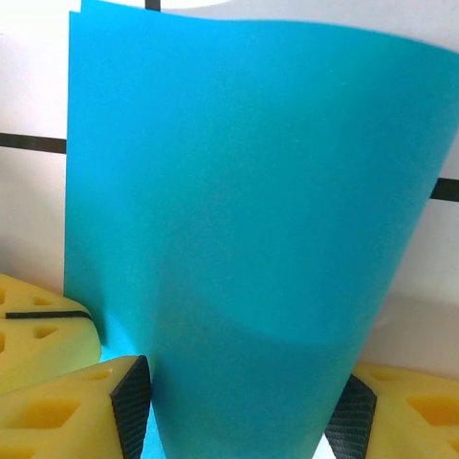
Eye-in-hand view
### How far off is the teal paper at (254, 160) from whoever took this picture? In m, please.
Approximately 0.060 m.

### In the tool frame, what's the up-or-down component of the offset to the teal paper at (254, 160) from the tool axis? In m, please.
0.056 m up.

